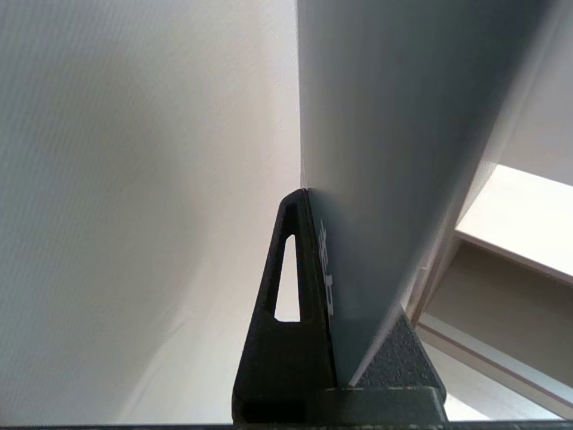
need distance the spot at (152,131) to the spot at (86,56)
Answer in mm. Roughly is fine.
29
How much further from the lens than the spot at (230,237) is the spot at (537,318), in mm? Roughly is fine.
984
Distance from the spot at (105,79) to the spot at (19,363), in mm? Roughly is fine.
81
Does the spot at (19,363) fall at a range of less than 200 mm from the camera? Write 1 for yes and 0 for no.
1
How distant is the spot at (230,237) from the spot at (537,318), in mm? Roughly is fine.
1287
